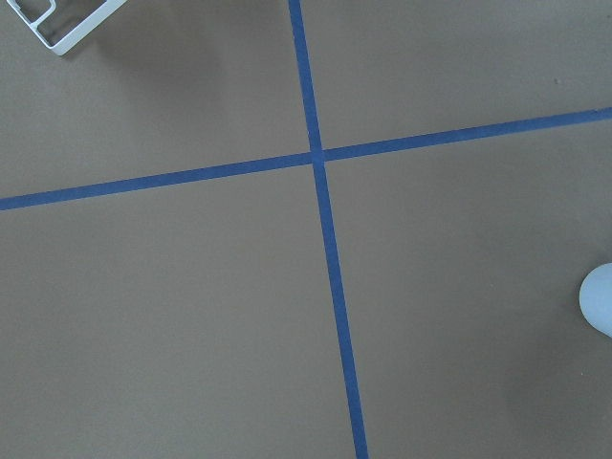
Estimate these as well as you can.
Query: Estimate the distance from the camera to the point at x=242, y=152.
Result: Approximately 0.371 metres
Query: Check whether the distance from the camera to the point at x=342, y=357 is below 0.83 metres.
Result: Yep
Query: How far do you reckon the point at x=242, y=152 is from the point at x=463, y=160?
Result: Approximately 0.183 metres
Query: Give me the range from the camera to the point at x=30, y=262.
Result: Approximately 0.373 metres
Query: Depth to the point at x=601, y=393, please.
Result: Approximately 0.359 metres
